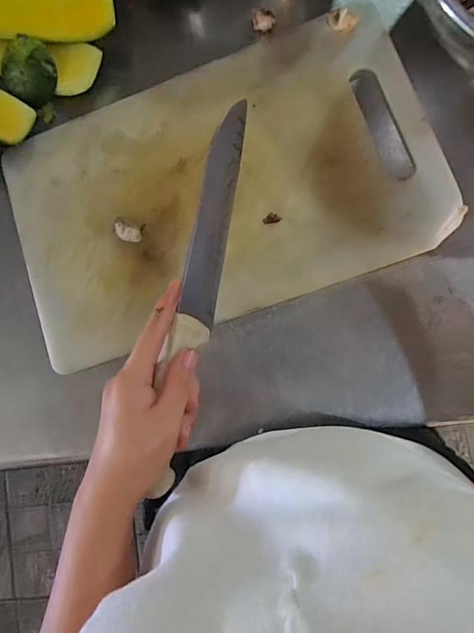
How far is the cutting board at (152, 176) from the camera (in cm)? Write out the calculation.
Endpoints: (26, 270), (430, 123)
Actual size ~ 40.2 cm
Size in the image = sqrt((430 - 26)**2 + (270 - 123)**2) = 430 px
Focal length ~ 430 px
Depth = focal length * actual size / size in the image = 430 * 40.2 / 430 = 40.2 cm
